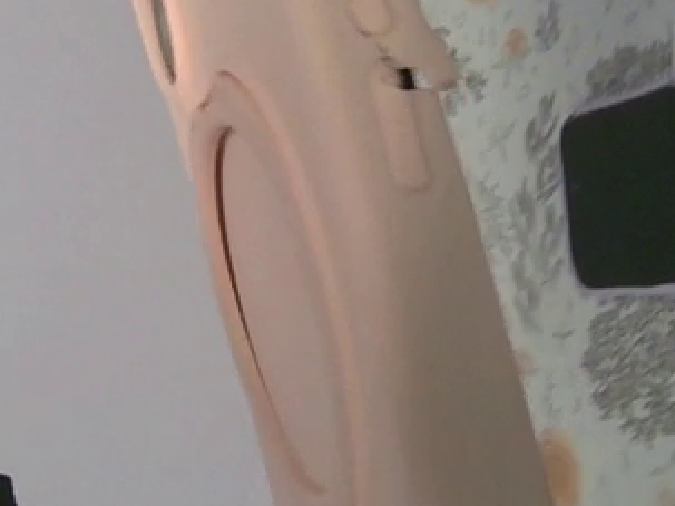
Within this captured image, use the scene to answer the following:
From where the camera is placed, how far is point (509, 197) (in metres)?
0.443

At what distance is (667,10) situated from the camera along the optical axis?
35.8 centimetres

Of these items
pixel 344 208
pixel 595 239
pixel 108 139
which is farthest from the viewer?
pixel 108 139

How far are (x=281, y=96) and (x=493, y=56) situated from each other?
1.242ft

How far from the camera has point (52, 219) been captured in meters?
0.554

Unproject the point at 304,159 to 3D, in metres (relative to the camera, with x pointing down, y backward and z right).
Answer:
(-0.009, -0.089, -0.003)

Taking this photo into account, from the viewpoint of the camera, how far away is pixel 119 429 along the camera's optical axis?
0.605 m

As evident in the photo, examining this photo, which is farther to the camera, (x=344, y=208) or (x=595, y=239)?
(x=595, y=239)

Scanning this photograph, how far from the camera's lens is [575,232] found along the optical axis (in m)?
0.388

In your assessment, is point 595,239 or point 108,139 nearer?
point 595,239

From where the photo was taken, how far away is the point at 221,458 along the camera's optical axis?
643 mm

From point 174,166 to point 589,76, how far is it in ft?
0.904

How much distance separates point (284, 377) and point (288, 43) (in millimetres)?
47

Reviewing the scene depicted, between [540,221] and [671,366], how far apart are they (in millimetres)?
92

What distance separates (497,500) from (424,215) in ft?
0.087

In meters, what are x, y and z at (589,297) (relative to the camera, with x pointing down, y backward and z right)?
(0.018, -0.400, 0.105)

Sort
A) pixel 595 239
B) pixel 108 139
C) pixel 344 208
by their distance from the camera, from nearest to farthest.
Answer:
pixel 344 208
pixel 595 239
pixel 108 139

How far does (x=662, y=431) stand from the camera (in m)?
0.366

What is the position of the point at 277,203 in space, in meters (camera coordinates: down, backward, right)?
(-0.005, -0.101, -0.006)

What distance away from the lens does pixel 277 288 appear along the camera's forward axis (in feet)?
0.361

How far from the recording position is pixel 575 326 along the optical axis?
1.337 ft

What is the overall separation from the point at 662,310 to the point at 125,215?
32.8cm
